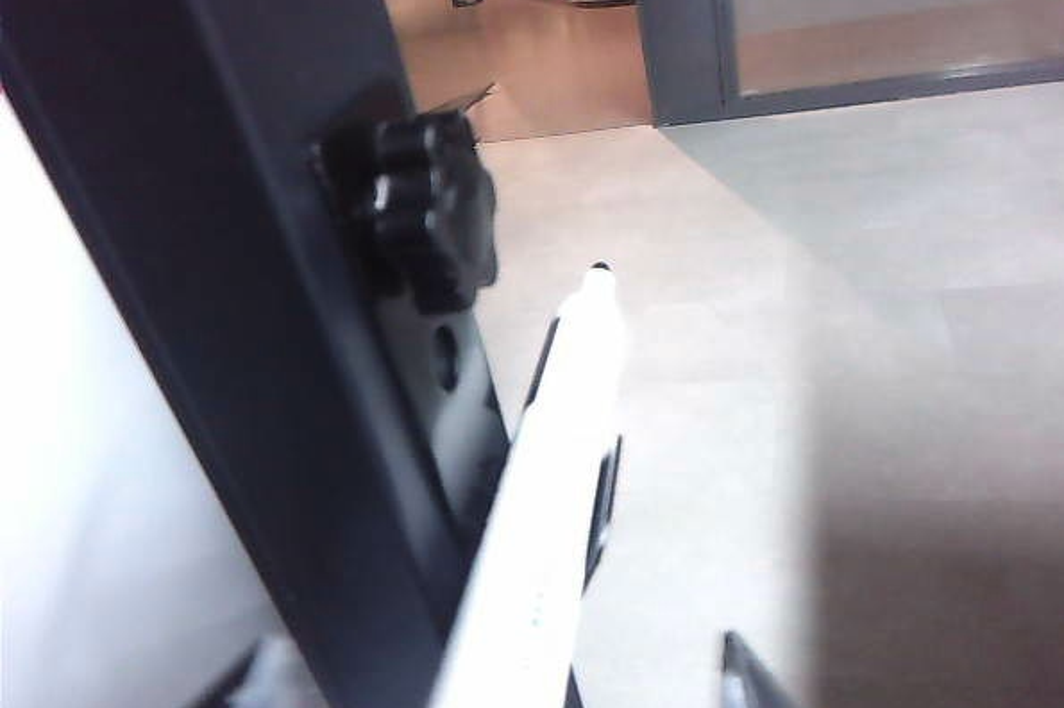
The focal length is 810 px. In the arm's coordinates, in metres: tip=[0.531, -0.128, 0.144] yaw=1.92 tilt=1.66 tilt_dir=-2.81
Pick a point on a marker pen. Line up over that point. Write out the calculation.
Marker pen: at (539, 526)
Where the gripper would land: (506, 643)
Gap right in the picture ≈ 0.004 m
Gap up in the picture ≈ 0.013 m
Picture right, in the arm's axes = (cos(yaw), sin(yaw)) = (cos(1.92), sin(1.92)) = (-0.342, 0.940)
Picture up, in the arm's axes = (-sin(yaw), cos(yaw)) = (-0.940, -0.342)
Move = gap right × picture right + gap up × picture up = 0.004 × (-0.342, 0.940) + 0.013 × (-0.940, -0.342) = (-0.014, -0.001) m
Target = tip + move = (0.531, -0.128) + (-0.014, -0.001) = (0.517, -0.129) m
Length of the move = √((-0.014)² + (-0.001)²) = 0.014 m
Lined up before the move (within 0.02 m)? 0.014 < 0.02, so yes
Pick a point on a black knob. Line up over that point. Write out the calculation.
Black knob: at (431, 204)
Where the gripper would land: (506, 643)
Gap right in the picture ≈ 0.002 m
Gap up in the picture ≈ 0.013 m
Picture right, in the arm's axes = (cos(yaw), sin(yaw)) = (cos(1.92), sin(1.92)) = (-0.342, 0.940)
Picture up, in the arm's axes = (-sin(yaw), cos(yaw)) = (-0.940, -0.342)
Move = gap right × picture right + gap up × picture up = 0.002 × (-0.342, 0.940) + 0.013 × (-0.940, -0.342) = (-0.013, -0.003) m
Target = tip + move = (0.531, -0.128) + (-0.013, -0.003) = (0.518, -0.131) m
Length of the move = √((-0.013)² + (-0.003)²) = 0.013 m
Lined up before the move (within 0.02 m)? 0.013 < 0.02, so yes
